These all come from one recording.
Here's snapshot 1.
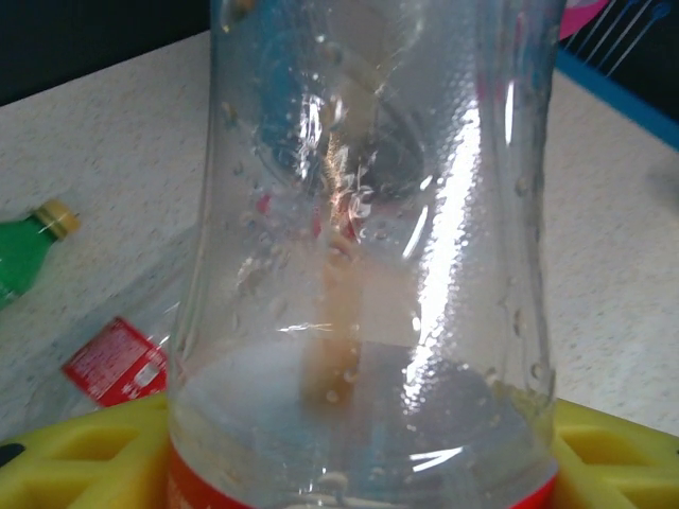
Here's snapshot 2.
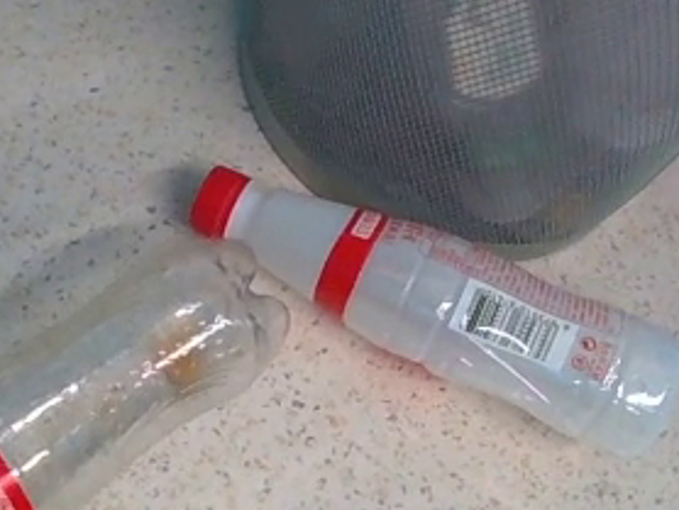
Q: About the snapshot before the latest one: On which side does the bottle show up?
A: left
